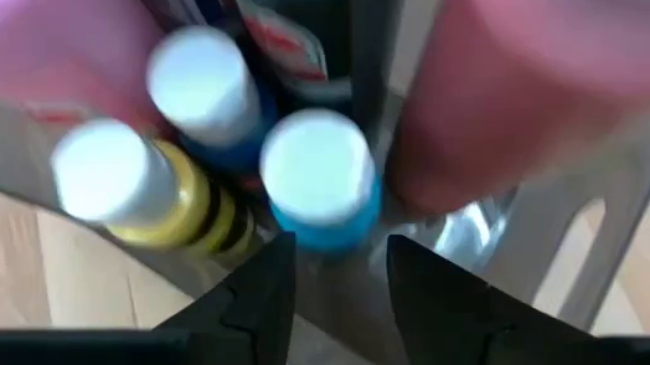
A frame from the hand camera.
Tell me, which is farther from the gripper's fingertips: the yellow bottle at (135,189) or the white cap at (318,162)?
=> The yellow bottle
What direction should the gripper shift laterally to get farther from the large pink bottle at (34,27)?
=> Right
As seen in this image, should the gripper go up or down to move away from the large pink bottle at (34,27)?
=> Down
